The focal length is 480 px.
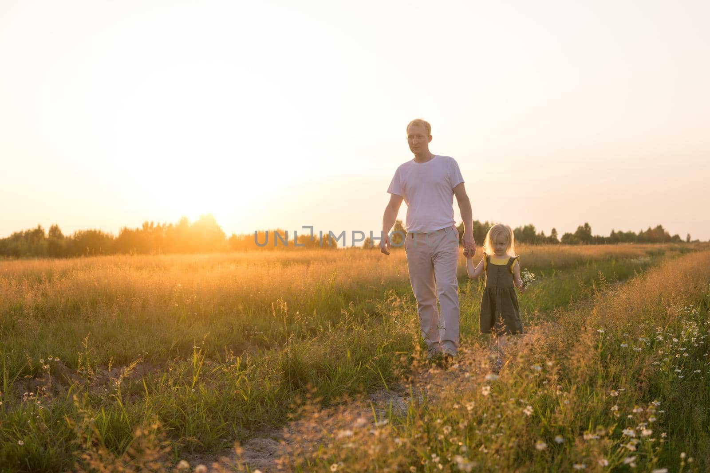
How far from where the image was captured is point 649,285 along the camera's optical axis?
25.2 feet

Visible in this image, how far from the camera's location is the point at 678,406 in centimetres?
368

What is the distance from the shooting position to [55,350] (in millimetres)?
5211

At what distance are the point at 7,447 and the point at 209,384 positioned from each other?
1.65 meters

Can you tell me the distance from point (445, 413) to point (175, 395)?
2250 mm

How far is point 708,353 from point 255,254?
18395mm

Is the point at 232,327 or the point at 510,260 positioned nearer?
the point at 510,260

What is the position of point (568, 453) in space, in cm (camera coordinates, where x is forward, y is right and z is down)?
(248, 111, 113)

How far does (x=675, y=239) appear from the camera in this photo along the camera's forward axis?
72.5 metres

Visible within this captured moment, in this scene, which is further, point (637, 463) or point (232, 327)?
point (232, 327)

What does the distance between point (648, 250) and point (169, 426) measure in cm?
3565

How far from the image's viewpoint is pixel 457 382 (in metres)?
3.18

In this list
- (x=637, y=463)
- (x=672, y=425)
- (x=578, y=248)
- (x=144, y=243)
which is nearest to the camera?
(x=637, y=463)

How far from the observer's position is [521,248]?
66.3 feet

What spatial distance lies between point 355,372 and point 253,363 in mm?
1028

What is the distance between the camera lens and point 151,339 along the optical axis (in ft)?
18.7

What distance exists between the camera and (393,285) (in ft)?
33.9

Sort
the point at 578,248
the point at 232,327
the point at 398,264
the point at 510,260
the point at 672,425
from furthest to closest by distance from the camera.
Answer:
the point at 578,248
the point at 398,264
the point at 232,327
the point at 510,260
the point at 672,425

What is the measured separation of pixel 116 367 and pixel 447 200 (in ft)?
13.1

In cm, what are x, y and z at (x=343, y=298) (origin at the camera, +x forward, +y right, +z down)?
(820, -20, 106)

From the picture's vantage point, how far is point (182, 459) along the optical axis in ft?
10.8

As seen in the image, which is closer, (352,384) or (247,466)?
(247,466)

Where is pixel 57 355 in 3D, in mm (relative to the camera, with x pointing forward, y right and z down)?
(5109, -3171, 1269)
